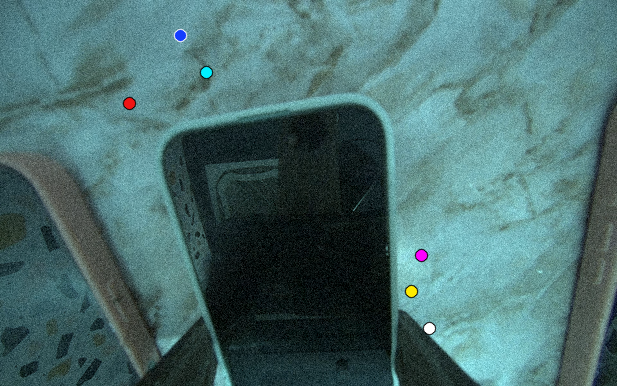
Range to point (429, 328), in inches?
Approximately 3.8 inches
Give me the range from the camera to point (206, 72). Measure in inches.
Approximately 2.7 inches
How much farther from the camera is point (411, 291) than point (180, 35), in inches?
Approximately 1.0 inches
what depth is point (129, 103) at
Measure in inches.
Approximately 2.8 inches
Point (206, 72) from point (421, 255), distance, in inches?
Approximately 3.9 inches
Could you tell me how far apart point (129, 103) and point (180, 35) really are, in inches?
Approximately 1.0 inches
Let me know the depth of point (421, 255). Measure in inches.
Approximately 3.4 inches
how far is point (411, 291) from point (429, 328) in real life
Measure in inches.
Approximately 0.8 inches
